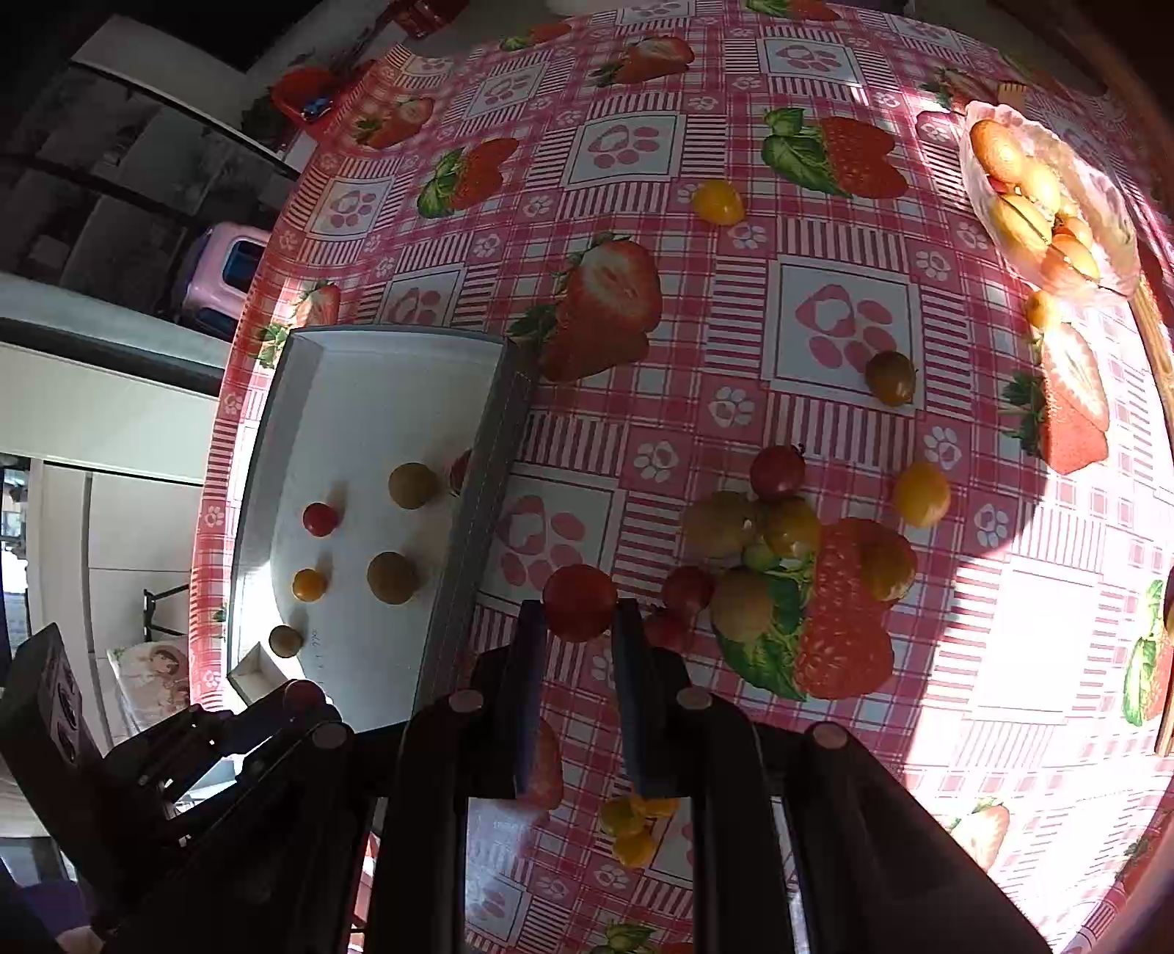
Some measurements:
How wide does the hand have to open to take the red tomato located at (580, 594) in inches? 0.8
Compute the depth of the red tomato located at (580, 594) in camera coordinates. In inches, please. 4.7
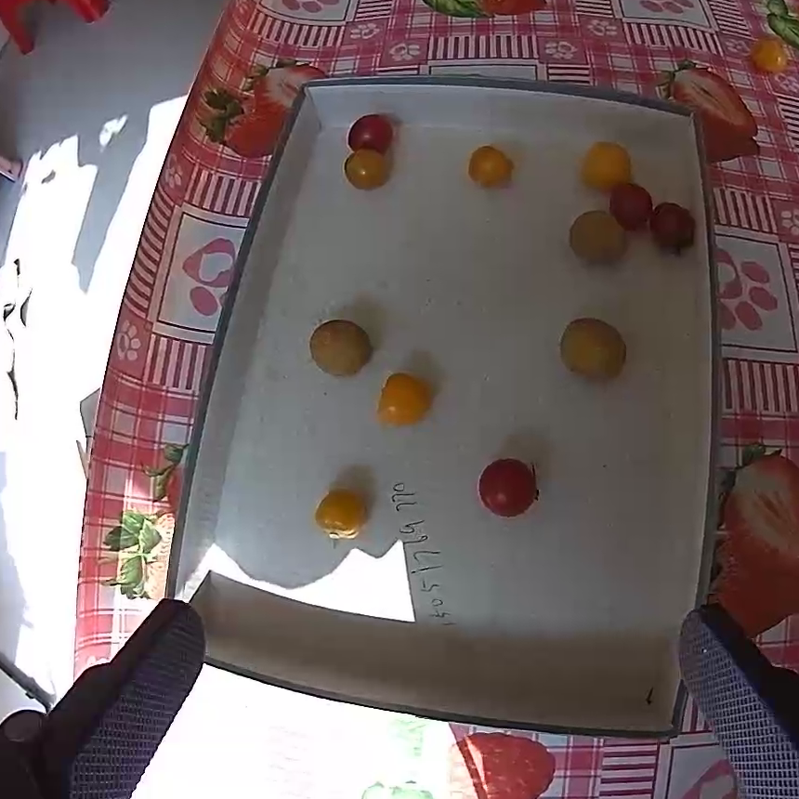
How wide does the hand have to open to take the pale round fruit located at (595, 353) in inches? 1.1
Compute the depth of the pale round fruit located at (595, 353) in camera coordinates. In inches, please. 8.7
